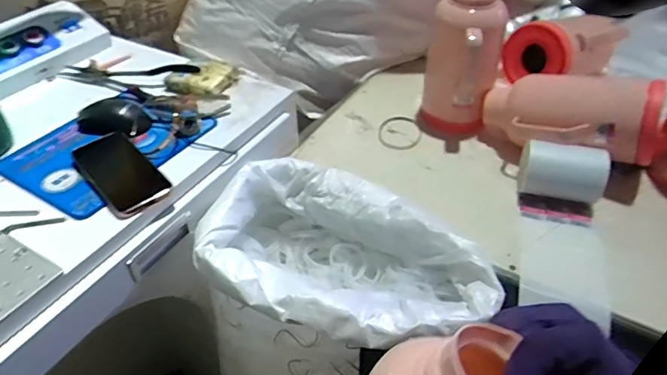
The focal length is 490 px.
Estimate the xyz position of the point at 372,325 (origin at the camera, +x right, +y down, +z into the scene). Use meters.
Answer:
(0.047, 0.166, 0.596)

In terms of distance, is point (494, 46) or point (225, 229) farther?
point (494, 46)

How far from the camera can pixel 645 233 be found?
73.2cm

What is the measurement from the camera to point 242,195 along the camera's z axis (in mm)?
711

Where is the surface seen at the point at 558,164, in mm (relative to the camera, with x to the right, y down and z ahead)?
(349, -36, 766)

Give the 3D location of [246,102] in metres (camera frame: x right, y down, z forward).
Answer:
(-0.138, -0.135, 0.785)

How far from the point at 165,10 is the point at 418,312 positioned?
38.68 inches

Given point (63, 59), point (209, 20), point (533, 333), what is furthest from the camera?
point (209, 20)

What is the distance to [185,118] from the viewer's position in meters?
0.72

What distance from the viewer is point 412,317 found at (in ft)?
1.98

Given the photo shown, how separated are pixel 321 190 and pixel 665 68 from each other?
0.95 meters

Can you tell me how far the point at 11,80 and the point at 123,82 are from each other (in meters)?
0.19

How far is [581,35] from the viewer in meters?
0.95

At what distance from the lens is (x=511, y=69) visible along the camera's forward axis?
1.03 meters

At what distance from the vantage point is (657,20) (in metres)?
1.13

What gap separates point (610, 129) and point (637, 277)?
22.9cm

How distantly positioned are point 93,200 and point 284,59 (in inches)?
21.64

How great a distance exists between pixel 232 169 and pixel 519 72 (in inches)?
25.55

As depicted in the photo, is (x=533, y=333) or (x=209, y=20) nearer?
(x=533, y=333)

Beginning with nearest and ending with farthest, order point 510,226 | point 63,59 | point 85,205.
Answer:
point 85,205
point 510,226
point 63,59

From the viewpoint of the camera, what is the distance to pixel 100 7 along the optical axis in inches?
43.80

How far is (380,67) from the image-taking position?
105.8 centimetres

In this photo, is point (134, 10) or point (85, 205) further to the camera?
point (134, 10)
